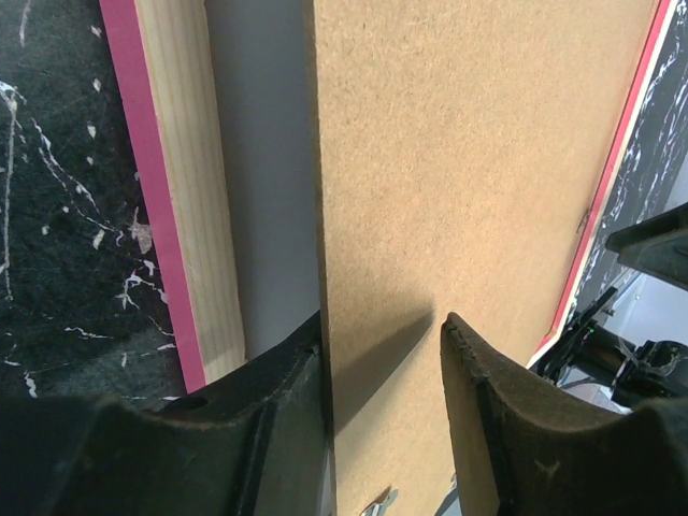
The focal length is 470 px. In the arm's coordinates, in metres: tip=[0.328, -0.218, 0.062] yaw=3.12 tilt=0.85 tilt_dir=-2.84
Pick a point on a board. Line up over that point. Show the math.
Board: at (470, 91)
Where the gripper would land: (389, 317)
Offset right in the image ≈ 0.030 m
Offset up in the image ≈ 0.066 m
Image right, in the arm's axes = (cos(yaw), sin(yaw)) = (cos(3.12), sin(3.12)) = (-1.000, 0.022)
Image up, in the arm's axes = (-sin(yaw), cos(yaw)) = (-0.022, -1.000)
Move = offset right × image right + offset up × image up = 0.030 × (-1.000, 0.022) + 0.066 × (-0.022, -1.000) = (-0.031, -0.065) m
New position = tip + move = (0.328, -0.218) + (-0.031, -0.065) = (0.297, -0.283) m
Distance to move = √((-0.031)² + (-0.065)²) = 0.072 m
Lined up before moving (within 0.02 m)? 0.072 ≥ 0.02, so no
